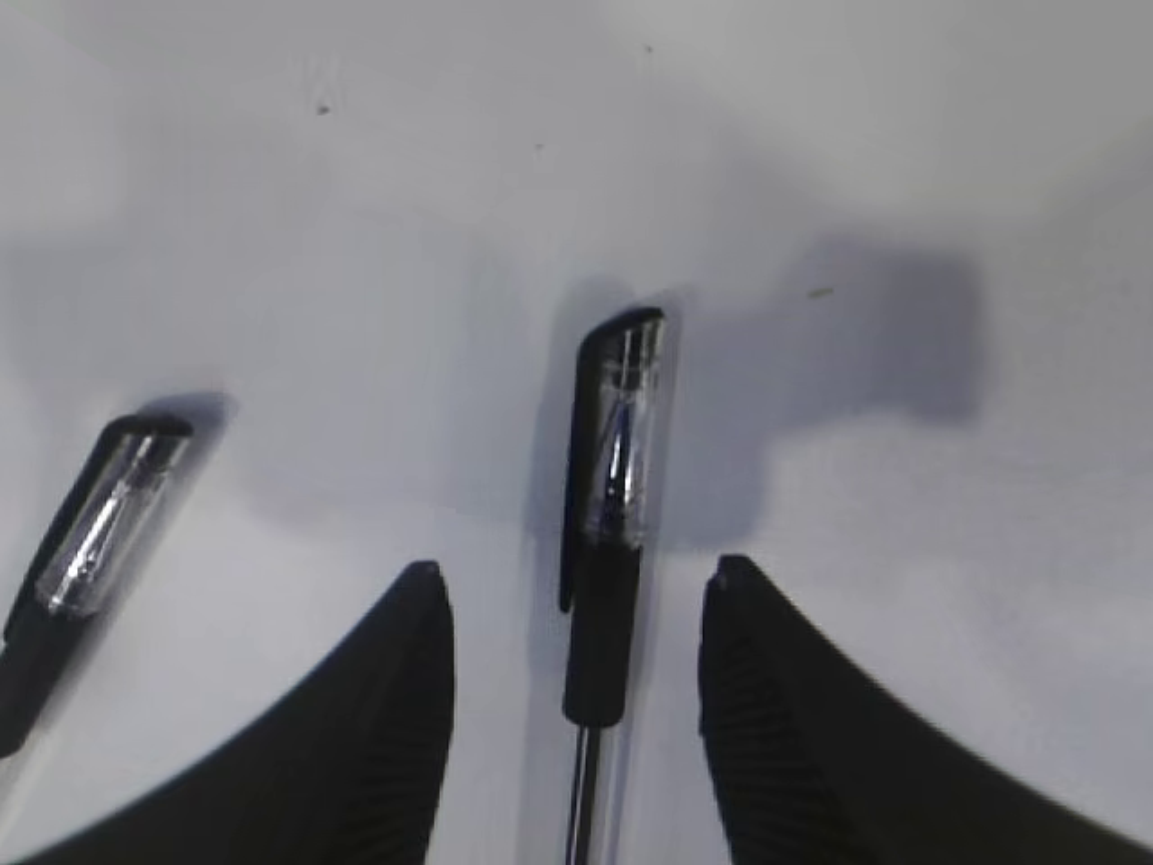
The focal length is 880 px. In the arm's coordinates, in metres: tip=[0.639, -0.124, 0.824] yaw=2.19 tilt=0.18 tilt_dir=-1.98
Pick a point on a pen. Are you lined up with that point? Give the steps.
Pen: at (74, 575)
Where the gripper would land: (580, 527)
Error right in the picture: about -0.082 m
Error up in the picture: about -0.010 m
Picture right, in the arm's axes = (cos(yaw), sin(yaw)) = (cos(2.19), sin(2.19)) = (-0.580, 0.814)
Picture up, in the arm's axes = (-sin(yaw), cos(yaw)) = (-0.814, -0.580)
Move = error right * picture right + error up * picture up = -0.082 * (-0.580, 0.814) + (-0.010) * (-0.814, -0.580) = (0.056, -0.061) m
New position = tip + move = (0.639, -0.124) + (0.056, -0.061) = (0.695, -0.185) m
Length of the move = sqrt(0.056^2 + (-0.061)^2) = 0.083 m
Lined up (within 0.02 m)? 0.083 >= 0.02, so no
